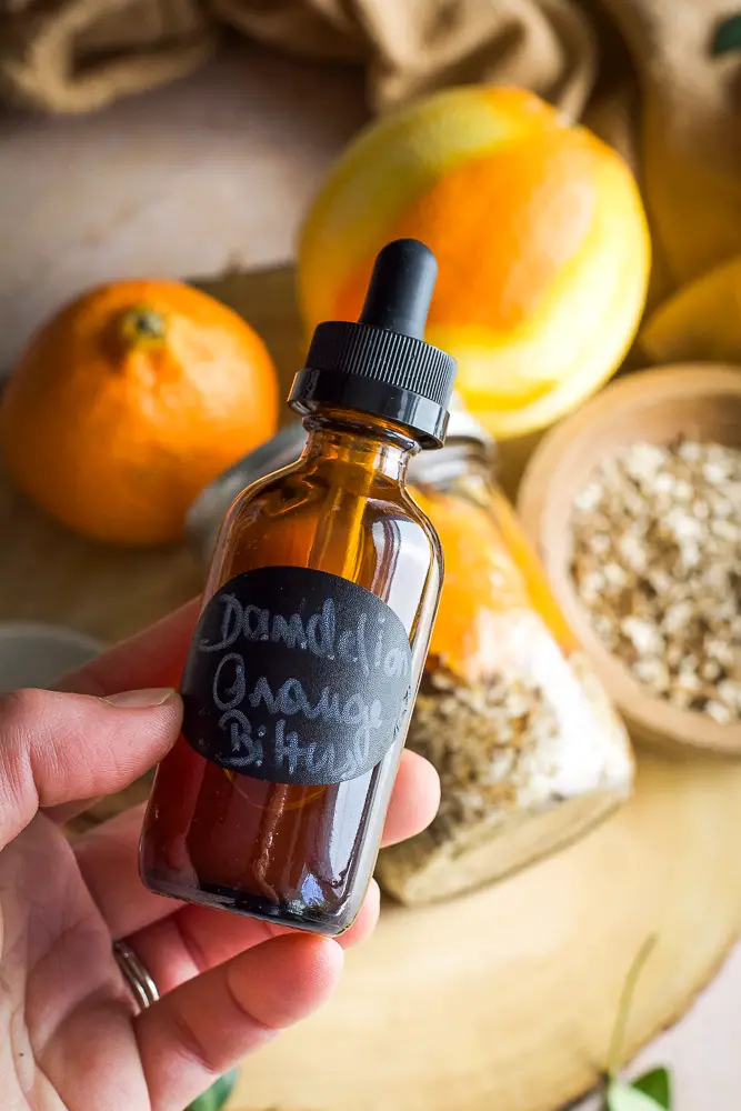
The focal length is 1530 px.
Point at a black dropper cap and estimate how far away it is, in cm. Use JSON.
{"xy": [383, 352], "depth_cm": 26.6}
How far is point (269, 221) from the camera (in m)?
0.459
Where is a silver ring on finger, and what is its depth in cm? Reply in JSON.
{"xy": [136, 976], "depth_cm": 32.4}
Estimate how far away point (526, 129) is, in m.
0.354
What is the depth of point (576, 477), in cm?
39.6
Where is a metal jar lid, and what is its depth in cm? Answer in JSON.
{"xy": [290, 453], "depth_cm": 32.1}
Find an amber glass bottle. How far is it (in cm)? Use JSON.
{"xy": [313, 634], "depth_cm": 26.1}
